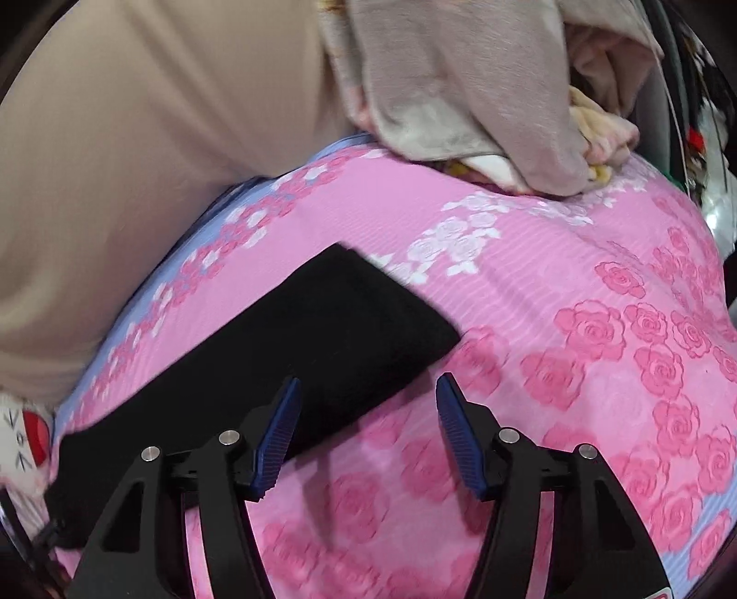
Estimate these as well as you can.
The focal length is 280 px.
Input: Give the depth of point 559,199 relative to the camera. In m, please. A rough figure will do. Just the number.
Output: 0.24
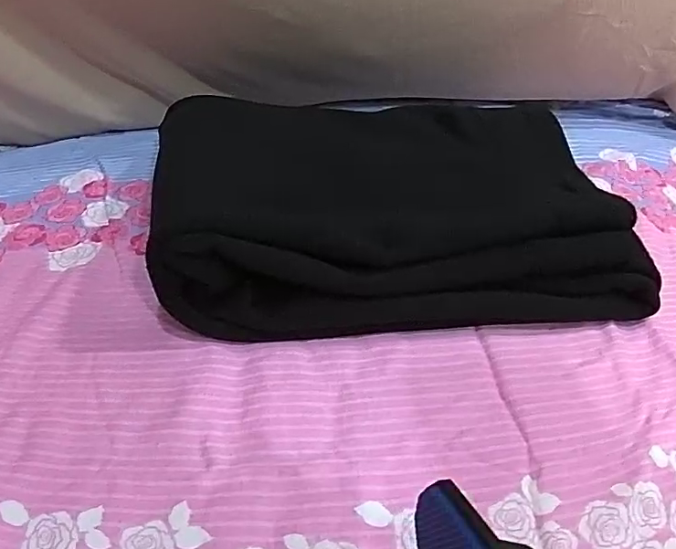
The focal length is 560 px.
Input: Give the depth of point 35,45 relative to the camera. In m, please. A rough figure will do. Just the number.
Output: 0.39
